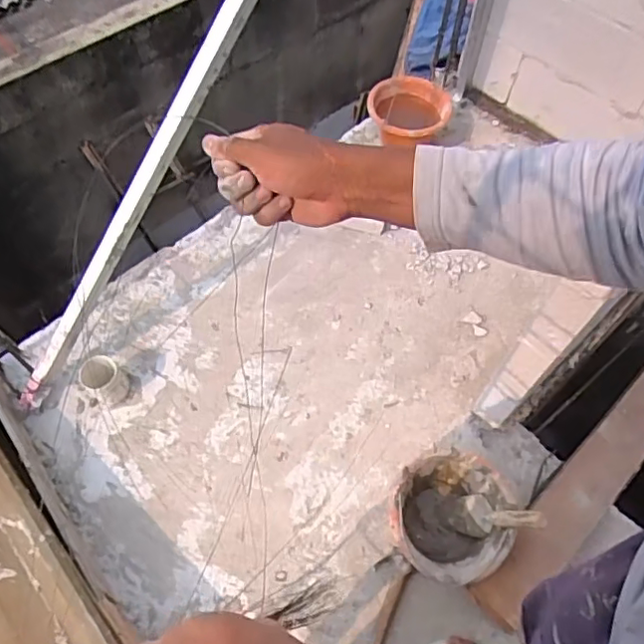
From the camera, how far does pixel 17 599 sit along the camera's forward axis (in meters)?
1.10

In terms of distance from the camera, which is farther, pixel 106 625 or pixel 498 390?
pixel 498 390

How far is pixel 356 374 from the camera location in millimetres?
1518

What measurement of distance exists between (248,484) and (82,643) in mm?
448

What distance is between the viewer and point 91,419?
56.47 inches

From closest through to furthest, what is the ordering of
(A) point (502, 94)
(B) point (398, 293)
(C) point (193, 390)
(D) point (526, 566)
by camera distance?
(D) point (526, 566)
(C) point (193, 390)
(B) point (398, 293)
(A) point (502, 94)

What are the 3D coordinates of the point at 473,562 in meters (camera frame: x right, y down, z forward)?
(0.303, 0.483, 1.165)

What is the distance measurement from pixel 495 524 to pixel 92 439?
95.1cm

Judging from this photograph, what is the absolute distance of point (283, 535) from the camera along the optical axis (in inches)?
51.63

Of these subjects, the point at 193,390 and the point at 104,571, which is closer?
the point at 104,571

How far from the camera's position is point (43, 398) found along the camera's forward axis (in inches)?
56.92

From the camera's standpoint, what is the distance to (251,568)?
1276 mm

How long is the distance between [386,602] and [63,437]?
2.793 ft

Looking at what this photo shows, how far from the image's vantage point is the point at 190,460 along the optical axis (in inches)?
54.43

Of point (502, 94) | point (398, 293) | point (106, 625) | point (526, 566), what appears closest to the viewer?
point (106, 625)

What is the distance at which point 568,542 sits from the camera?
1260 mm

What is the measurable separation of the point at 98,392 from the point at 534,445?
1.09 m

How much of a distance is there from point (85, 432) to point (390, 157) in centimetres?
123.4

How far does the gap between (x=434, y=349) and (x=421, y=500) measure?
1.324 feet

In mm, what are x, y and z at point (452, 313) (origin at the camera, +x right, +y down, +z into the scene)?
(364, -25, 1622)

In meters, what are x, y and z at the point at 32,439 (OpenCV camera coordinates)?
(-0.697, 0.282, 1.395)

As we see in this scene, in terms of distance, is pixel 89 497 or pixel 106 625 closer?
pixel 106 625

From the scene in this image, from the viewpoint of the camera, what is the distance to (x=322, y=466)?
137.7 centimetres
